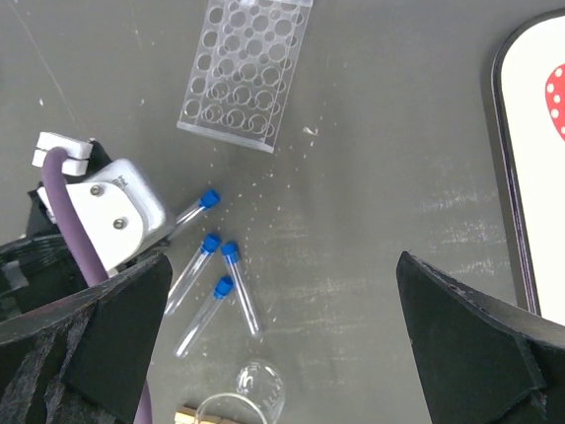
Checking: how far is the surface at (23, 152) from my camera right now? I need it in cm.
The camera is 39.6 centimeters from the surface at (23, 152).

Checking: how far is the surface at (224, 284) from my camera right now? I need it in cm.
The camera is 33.7 centimeters from the surface at (224, 284).

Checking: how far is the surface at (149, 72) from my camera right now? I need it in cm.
The camera is 36.0 centimeters from the surface at (149, 72).

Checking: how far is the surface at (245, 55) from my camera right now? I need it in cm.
The camera is 33.7 centimeters from the surface at (245, 55).

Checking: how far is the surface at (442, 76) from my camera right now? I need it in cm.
The camera is 29.9 centimeters from the surface at (442, 76).

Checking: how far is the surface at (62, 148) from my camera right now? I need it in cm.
The camera is 19.1 centimeters from the surface at (62, 148).

